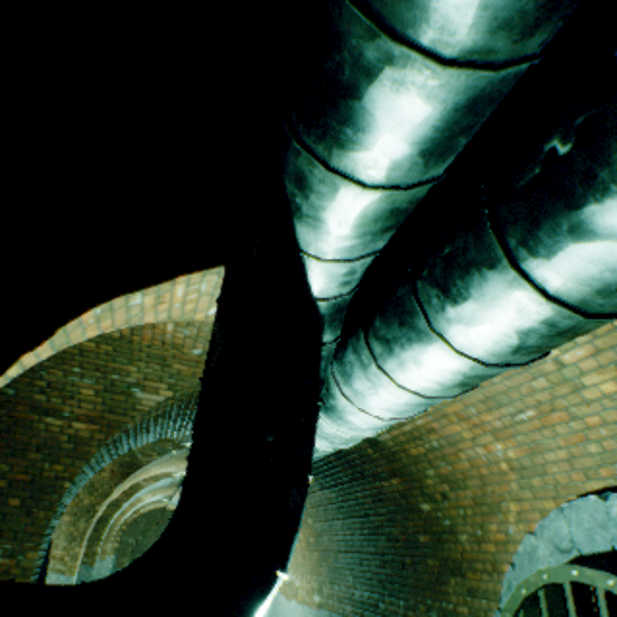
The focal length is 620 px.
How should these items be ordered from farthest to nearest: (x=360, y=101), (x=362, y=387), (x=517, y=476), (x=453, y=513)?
(x=453, y=513) > (x=517, y=476) > (x=362, y=387) > (x=360, y=101)

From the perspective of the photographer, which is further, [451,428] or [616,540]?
[451,428]

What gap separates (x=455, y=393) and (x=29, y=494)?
5.53 m

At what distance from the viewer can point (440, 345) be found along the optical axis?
223cm

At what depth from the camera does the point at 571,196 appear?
4.96 feet

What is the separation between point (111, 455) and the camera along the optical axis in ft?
24.3

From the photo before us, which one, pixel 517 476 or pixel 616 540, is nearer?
pixel 616 540

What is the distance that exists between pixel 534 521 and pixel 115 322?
3721 millimetres

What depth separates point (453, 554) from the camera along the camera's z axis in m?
6.34

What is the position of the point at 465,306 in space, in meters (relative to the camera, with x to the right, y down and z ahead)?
(0.48, 0.01, 1.99)

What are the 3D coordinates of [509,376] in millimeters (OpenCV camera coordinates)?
(1397, 508, 4396)

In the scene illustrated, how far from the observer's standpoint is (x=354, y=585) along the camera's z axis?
30.1 ft

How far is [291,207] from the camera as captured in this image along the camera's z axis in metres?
2.22

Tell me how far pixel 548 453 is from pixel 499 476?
0.77 m

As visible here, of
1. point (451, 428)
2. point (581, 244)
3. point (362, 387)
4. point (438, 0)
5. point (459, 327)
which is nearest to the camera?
point (438, 0)

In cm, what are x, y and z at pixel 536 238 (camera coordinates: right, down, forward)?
(57, -16, 164)

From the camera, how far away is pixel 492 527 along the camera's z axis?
559cm

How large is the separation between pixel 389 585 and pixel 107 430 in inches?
171

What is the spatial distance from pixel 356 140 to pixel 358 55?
0.83 ft

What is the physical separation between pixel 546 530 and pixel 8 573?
5.45 m

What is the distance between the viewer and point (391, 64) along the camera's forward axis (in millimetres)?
1557

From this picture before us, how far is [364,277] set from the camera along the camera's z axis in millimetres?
2843

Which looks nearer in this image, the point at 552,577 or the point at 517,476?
the point at 552,577
